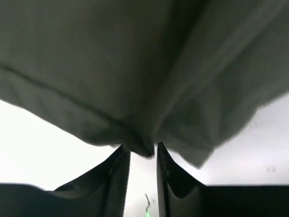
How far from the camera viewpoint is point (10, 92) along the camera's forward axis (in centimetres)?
13.2

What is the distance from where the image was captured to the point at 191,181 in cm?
8.0

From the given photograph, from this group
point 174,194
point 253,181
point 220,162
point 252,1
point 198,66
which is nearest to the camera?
point 174,194

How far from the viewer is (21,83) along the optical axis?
129 millimetres

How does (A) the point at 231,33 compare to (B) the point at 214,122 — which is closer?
(A) the point at 231,33

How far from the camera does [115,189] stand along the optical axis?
101 millimetres

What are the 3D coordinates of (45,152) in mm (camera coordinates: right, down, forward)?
(-76, 34, 171)

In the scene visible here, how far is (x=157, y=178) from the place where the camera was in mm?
177

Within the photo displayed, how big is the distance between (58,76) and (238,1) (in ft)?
0.315

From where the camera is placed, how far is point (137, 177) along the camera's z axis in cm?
19.8

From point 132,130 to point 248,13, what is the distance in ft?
0.310

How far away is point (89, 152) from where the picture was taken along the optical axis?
17.3cm

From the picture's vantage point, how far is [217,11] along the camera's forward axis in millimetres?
97

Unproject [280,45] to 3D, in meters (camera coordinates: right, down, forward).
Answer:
(0.069, -0.032, 0.111)

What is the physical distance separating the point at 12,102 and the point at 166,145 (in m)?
0.102

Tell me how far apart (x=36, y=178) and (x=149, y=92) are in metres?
0.136

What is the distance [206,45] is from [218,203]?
0.290ft

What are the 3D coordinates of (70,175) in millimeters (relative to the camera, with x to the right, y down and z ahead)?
(-65, 59, 194)

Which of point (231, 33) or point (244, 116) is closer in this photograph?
point (231, 33)

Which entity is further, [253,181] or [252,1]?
[253,181]

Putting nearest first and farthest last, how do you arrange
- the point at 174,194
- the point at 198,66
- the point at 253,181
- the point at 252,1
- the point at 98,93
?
the point at 174,194 < the point at 252,1 < the point at 198,66 < the point at 98,93 < the point at 253,181

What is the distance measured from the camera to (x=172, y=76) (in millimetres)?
123

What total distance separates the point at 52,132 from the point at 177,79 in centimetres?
9.5
